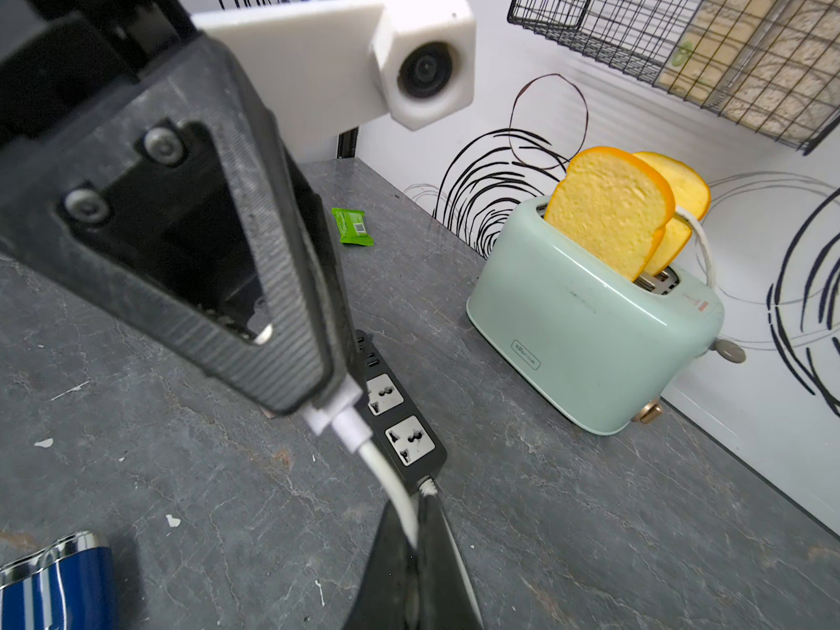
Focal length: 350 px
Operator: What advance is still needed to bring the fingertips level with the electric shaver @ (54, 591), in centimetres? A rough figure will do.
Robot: 4 cm
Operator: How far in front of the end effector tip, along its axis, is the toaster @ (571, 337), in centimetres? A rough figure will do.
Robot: 25 cm
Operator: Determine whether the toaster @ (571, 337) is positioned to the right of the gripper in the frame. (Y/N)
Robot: Y
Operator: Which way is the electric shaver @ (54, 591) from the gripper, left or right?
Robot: left
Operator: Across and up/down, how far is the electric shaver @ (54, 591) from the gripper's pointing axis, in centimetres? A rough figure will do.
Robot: 20 cm to the left / 12 cm down
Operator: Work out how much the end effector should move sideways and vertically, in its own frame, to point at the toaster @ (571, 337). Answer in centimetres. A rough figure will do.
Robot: 16 cm to the right / 9 cm down
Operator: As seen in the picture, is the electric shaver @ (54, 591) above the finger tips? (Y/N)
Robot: N
